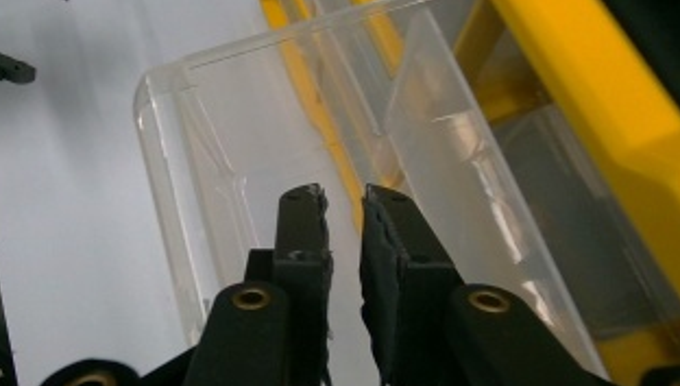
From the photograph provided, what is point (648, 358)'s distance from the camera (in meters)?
0.18

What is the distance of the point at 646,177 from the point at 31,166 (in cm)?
46.5

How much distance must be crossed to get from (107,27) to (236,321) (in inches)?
19.40

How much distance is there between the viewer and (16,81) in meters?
0.33

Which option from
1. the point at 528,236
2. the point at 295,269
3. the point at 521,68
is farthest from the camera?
the point at 521,68

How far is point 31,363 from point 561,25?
42.3cm

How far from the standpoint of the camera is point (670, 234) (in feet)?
0.31

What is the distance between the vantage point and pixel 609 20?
10.7 cm

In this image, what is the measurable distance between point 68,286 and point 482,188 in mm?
372

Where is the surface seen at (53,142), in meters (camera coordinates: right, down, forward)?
(-0.269, -0.047, 0.419)

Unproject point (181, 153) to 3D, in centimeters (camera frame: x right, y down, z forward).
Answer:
(-3.8, -0.9, 10.9)

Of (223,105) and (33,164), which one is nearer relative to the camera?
(223,105)

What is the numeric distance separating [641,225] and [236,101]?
10.6 cm

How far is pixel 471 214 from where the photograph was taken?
0.472 ft

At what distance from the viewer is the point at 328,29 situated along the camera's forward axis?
12.4 centimetres

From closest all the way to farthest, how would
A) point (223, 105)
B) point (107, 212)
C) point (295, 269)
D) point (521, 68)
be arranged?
1. point (295, 269)
2. point (223, 105)
3. point (521, 68)
4. point (107, 212)

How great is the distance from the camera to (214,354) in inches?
2.36

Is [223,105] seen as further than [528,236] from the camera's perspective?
Yes

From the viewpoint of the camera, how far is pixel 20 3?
1.530 ft

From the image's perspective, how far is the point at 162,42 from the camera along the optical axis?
0.46 m

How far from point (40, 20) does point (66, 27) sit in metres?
0.03

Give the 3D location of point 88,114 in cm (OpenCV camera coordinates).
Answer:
(-24.2, -7.5, 43.2)
